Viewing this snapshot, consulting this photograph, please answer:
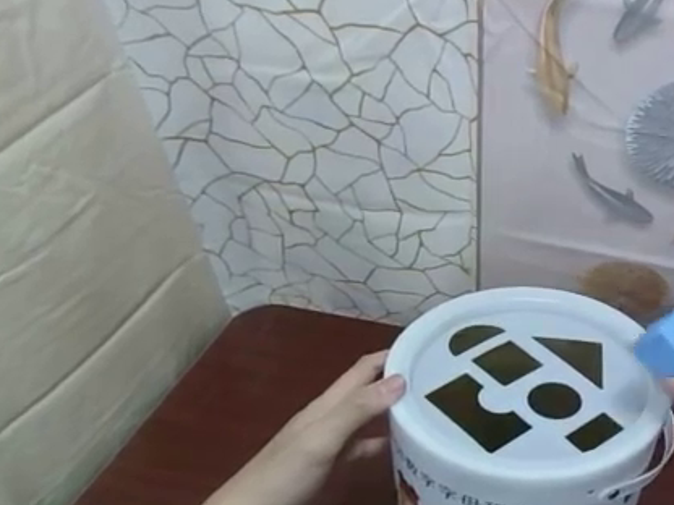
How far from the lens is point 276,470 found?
466mm

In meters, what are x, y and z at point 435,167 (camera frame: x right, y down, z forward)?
(0.080, -0.079, 0.670)

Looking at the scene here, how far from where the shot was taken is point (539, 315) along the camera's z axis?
526 mm

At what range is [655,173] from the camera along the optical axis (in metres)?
0.568

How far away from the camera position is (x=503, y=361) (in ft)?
1.635

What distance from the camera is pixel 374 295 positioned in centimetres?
81.8

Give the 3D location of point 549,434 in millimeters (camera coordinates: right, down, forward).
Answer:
(119, 118, 441)

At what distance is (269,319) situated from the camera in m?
0.885

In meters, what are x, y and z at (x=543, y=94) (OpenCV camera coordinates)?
(0.145, -0.129, 0.567)

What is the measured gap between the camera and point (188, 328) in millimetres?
841

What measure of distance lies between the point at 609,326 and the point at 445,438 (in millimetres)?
149

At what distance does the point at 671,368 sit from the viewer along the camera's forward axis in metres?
0.400

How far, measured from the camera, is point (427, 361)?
1.649 feet
